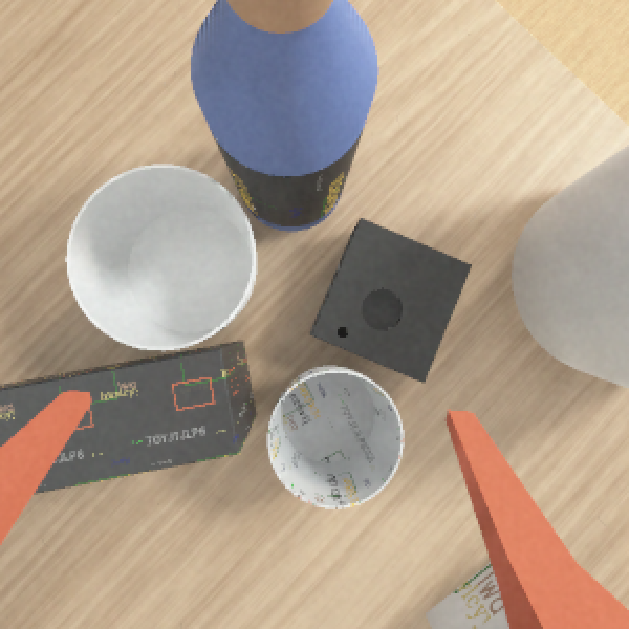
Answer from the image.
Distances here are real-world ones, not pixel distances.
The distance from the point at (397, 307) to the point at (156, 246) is 14.7 centimetres.
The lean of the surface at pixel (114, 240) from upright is 6 degrees.
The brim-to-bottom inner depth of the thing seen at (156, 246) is 5.8 centimetres.
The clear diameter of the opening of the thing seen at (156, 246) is 8.5 centimetres.
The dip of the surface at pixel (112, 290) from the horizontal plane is 84 degrees.
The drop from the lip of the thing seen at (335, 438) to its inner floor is 5.6 centimetres.
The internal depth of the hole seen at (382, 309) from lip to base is 0.5 centimetres.
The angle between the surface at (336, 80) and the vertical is 28 degrees.
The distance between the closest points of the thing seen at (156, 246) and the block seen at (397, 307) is 3.8 centimetres.
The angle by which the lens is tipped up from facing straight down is 2 degrees.
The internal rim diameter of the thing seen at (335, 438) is 6.3 centimetres.
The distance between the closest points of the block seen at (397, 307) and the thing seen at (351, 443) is 0.8 centimetres.
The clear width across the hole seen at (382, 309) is 2.3 centimetres.
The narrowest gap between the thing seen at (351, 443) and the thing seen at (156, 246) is 4.3 centimetres.
